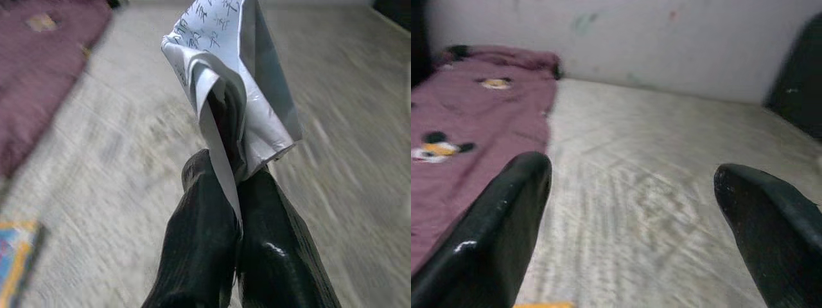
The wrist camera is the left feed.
Does point column 259, row 134 or point column 375, row 201 sit farther from the camera? Point column 375, row 201
Depth ordering question: point column 71, row 292 in front of point column 359, row 181 relative to the camera? Return a boolean. True
whats closer to the camera point column 21, row 139 or point column 75, row 12 Point column 21, row 139
